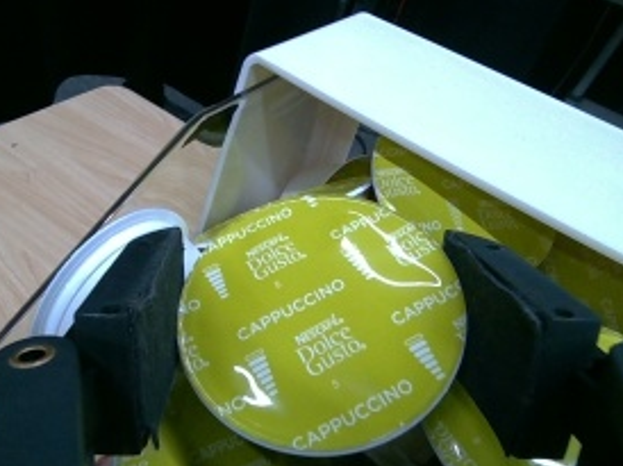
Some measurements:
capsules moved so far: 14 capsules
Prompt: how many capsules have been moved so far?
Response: 14 capsules have been moved so far.

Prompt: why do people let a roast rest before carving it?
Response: resting lets the juices settle back into the meat so fewer run out when you slice it.

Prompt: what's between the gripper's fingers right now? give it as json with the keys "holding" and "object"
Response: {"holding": true, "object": "green cappuccino coffee capsule"}

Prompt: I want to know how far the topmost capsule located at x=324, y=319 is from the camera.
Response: Around 8.6 cm

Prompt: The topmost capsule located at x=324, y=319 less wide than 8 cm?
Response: Yes

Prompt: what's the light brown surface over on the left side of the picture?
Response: a wooden tabletop

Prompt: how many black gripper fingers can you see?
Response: two

